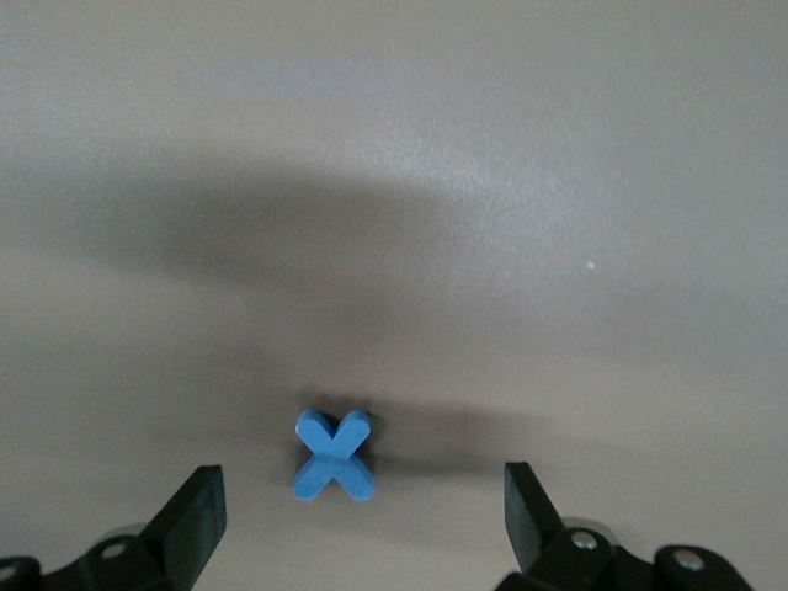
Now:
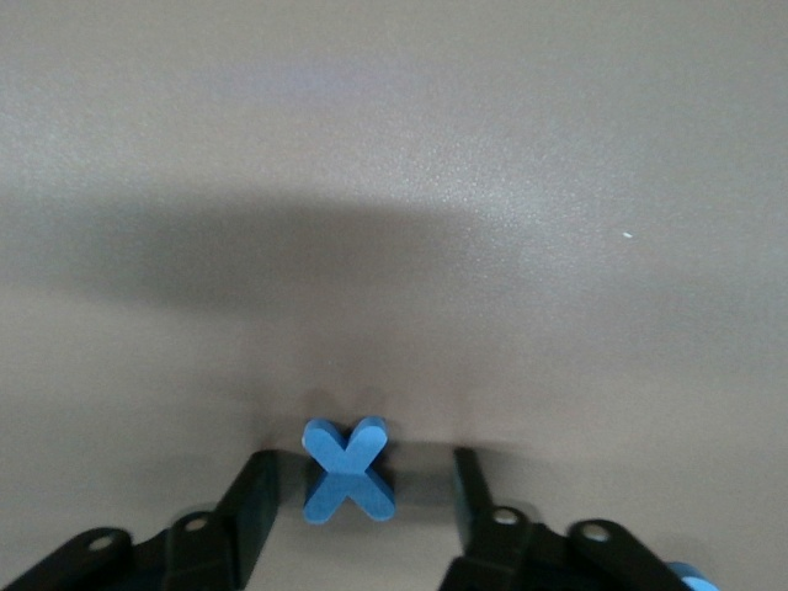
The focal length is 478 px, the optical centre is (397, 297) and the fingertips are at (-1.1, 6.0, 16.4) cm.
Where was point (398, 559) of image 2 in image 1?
[378, 528]
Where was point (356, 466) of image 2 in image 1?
[341, 453]
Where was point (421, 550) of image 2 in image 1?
[399, 519]
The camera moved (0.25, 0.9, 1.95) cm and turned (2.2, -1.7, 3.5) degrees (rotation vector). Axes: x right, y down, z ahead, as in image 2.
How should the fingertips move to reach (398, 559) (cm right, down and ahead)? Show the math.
Same point in image 1: (378, 528)
Lens distortion: small
Corrected for the turn = (378, 528) rotated by (-2.2, 1.7, -3.5) degrees = (407, 551)
Disparity in x = 407 - 398 = 9 px, too small to triangulate
Depth: about 15.2 cm
Right of the camera = (x - centre x) * depth / focal length = (398 - 397) * 15.2 / 478 = 0.0 cm
Down from the camera = (y - centre y) * depth / focal length = (559 - 297) * 15.2 / 478 = 8.3 cm
From the fingertips = (right, down, depth) - fingertips = (0.0, 8.3, 15.2) - (-1.1, 6.0, 16.4) = (1.1, 2.3, -1.2) cm
Between the fingers? no
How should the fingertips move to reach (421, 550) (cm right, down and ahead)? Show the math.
Same point in image 1: (399, 519)
Lens distortion: small
Corrected for the turn = (399, 519) rotated by (-2.2, 1.7, -3.5) degrees = (428, 541)
Disparity in y = 541 - 550 = -9 px, too small to triangulate
Depth: about 15.2 cm
Right of the camera = (x - centre x) * depth / focal length = (421 - 397) * 15.2 / 478 = 0.8 cm
Down from the camera = (y - centre y) * depth / focal length = (550 - 297) * 15.2 / 478 = 8.0 cm
From the fingertips = (right, down, depth) - fingertips = (0.8, 8.0, 15.2) - (-1.1, 6.0, 16.4) = (1.9, 2.0, -1.2) cm
Between the fingers? no
